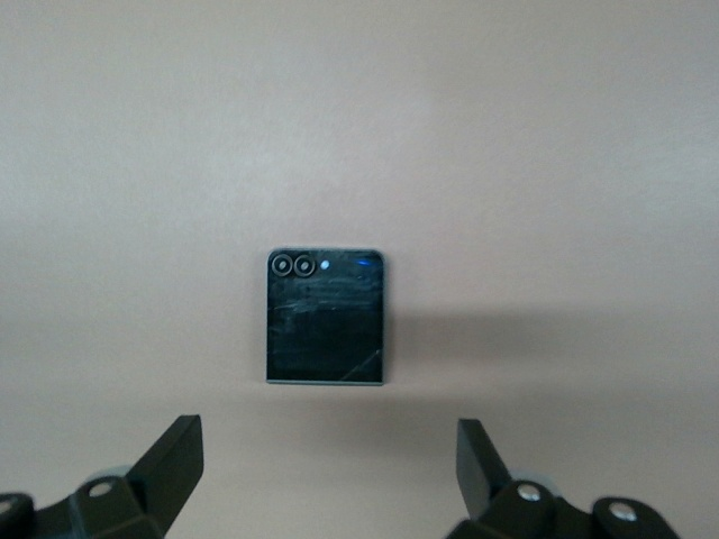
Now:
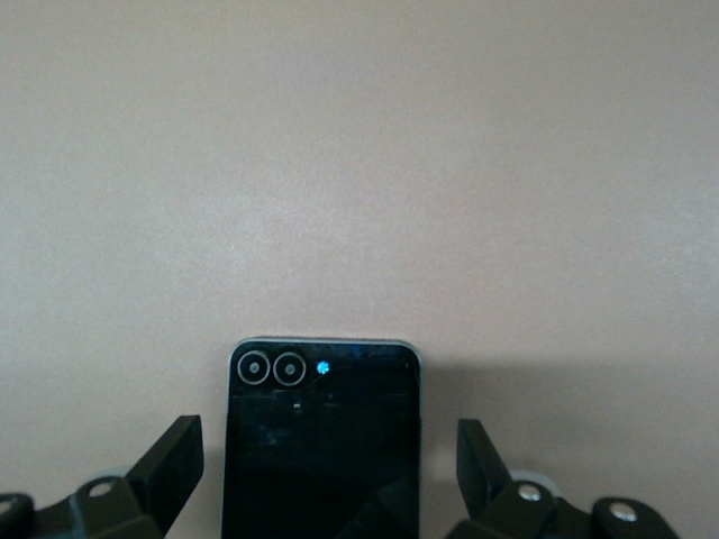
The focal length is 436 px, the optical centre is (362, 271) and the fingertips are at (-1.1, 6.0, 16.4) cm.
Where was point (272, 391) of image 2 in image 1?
[294, 279]
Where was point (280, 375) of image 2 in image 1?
[298, 269]
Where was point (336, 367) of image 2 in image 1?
[333, 265]
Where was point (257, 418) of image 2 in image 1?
[284, 301]
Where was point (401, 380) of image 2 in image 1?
[372, 274]
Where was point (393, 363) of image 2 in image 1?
[368, 261]
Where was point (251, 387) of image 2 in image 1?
[281, 277]
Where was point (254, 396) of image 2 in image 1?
[283, 283]
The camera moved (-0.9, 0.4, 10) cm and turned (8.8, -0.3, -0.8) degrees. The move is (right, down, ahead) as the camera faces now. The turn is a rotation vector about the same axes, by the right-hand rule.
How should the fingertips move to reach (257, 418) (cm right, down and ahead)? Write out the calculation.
Match in image 1: (284, 301)
Lens distortion: small
Without the rotation = (284, 301) rotated by (-8.8, 0.3, 0.8) degrees = (284, 368)
Disparity in y = 368 - 418 = -50 px
Pixels from centre = 368 - 271 = 97 px
Depth = (focal length · move down - pixels from centre · move ahead) / disparity = (436 · 0.4 - 97 · 10) / (-50) = (174.4 - 970) / (-50) = -795.6 / (-50) = 15.9 cm
Right of the camera = (x - centre x) · depth / focal length = (257 - 362) · 15.9 / 436 = -3.8 cm
Down from the camera = (y - centre y) · depth / focal length = (418 - 271) · 15.9 / 436 = 5.4 cm
Offset = (right, down, depth) - fingertips = (-3.8, 5.4, 15.9) - (-1.1, 6.0, 16.4) = (-2.7, -0.6, -0.5) cm
Between the fingers? maybe
